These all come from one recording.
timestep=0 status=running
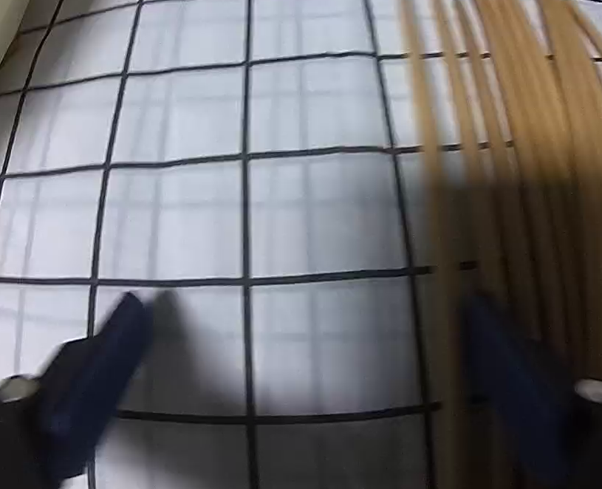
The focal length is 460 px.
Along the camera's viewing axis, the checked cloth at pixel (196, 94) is 148 mm out.
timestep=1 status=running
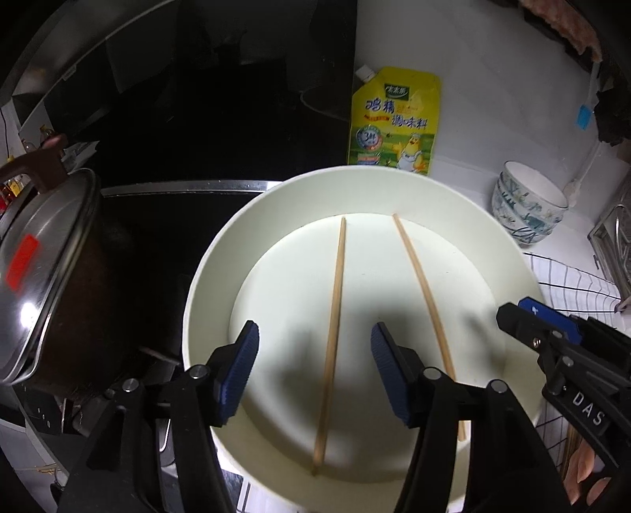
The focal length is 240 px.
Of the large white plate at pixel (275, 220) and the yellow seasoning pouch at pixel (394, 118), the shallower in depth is the large white plate.
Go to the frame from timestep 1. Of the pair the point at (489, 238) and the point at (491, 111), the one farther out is the point at (491, 111).
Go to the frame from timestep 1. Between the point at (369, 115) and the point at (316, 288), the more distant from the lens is the point at (369, 115).
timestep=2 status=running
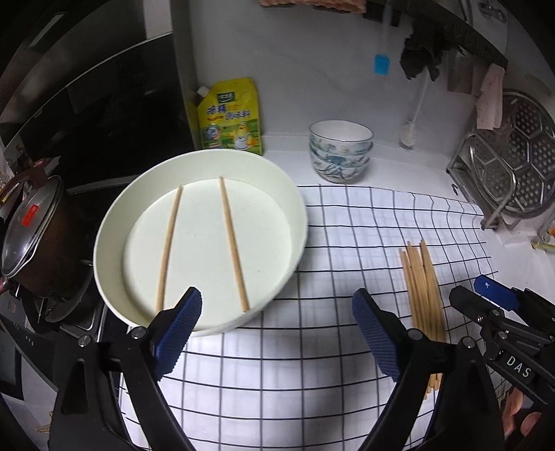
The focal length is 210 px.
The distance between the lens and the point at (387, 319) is 79 mm.
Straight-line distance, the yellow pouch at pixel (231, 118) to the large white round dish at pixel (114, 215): 287 mm.
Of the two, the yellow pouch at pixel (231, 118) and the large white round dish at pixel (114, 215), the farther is the yellow pouch.
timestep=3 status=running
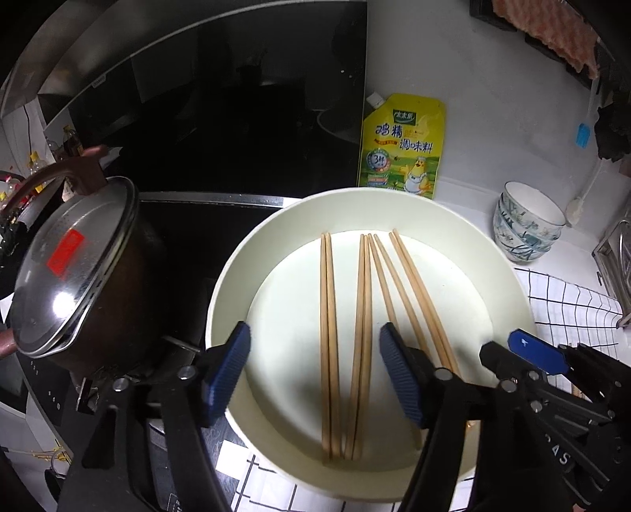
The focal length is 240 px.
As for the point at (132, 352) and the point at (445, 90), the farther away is the point at (445, 90).
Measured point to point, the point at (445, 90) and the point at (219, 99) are 312 mm apart.
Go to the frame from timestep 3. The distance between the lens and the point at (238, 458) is 160 mm.
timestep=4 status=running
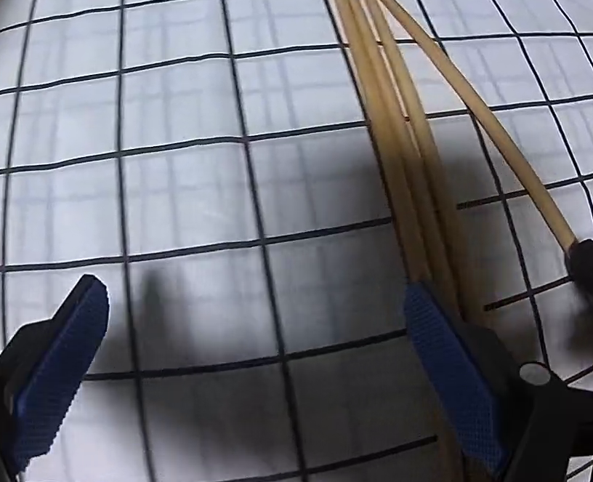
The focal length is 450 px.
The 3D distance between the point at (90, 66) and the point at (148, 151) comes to 51 mm.
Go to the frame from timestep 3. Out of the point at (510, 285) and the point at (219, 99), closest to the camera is the point at (510, 285).
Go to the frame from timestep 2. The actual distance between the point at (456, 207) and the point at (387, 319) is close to 429 mm.
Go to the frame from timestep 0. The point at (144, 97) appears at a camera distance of 148 mm.
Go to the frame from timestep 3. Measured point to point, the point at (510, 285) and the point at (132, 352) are 357 mm apart.
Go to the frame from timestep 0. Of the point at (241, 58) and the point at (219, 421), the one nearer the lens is the point at (219, 421).
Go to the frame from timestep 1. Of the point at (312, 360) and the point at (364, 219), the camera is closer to the point at (312, 360).
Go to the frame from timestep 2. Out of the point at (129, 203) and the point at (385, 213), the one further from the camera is the point at (385, 213).
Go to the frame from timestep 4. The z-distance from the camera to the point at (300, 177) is 156 mm.
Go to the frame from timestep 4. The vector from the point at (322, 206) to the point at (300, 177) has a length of 13 mm.
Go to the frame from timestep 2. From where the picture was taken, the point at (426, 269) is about 279 mm away.
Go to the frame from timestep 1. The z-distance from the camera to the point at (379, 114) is 268 mm.
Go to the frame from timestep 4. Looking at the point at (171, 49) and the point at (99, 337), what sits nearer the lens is the point at (99, 337).
